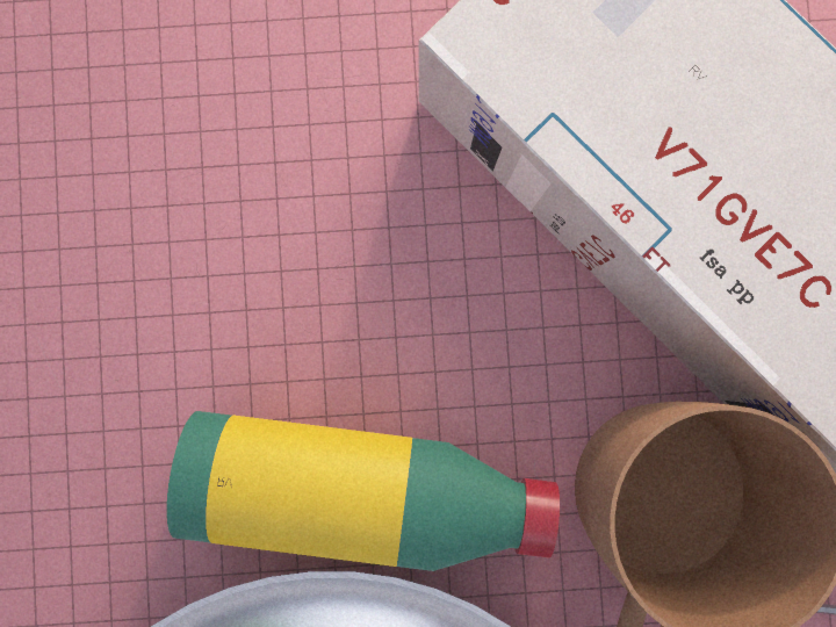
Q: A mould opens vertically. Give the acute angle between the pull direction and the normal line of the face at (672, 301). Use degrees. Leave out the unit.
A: 90
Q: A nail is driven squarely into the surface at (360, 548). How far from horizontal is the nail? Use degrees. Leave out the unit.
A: 49
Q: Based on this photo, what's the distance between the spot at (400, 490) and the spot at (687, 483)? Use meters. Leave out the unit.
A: 0.133
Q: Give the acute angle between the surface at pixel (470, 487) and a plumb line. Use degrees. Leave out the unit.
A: 51
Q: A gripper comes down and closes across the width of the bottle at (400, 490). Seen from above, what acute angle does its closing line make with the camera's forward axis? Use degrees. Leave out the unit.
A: 7
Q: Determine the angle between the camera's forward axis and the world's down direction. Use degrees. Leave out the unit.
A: 4
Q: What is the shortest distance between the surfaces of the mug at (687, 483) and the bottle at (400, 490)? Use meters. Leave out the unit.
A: 0.010
